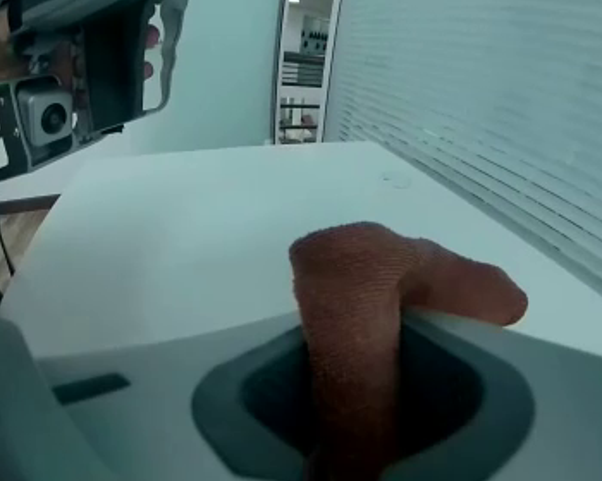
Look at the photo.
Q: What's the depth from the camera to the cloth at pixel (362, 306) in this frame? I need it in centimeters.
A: 7.7 cm
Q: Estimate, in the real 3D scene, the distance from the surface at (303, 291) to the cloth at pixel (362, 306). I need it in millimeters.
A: 19 mm
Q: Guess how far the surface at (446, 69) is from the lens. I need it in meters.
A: 0.332 m
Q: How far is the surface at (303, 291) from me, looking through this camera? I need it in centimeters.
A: 8.4 cm
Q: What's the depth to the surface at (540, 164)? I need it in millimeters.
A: 239 mm
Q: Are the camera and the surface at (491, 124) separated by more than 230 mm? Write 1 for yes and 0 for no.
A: 1
